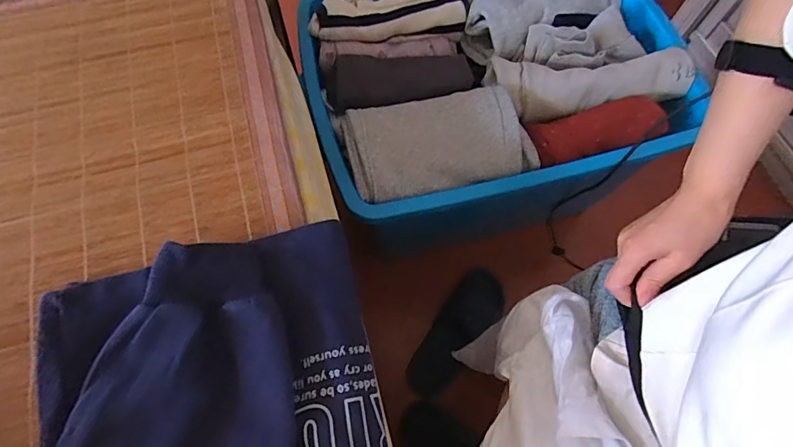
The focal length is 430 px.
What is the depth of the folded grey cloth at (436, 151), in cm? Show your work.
Opposite edges: (347, 160), (524, 128)
True size ~ 25.0 cm
Apparent size = sqrt((524 - 347)**2 + (160 - 128)**2) = 180 px
Distance = focal length * true size / apparent size = 430 * 25.0 / 180 = 59.7 cm
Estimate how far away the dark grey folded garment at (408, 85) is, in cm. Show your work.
Opposite edges: (325, 87), (468, 64)
True size ~ 22.5 cm
Apparent size = sqrt((468 - 325)**2 + (87 - 64)**2) = 145 px
Distance = focal length * true size / apparent size = 430 * 22.5 / 145 = 66.7 cm
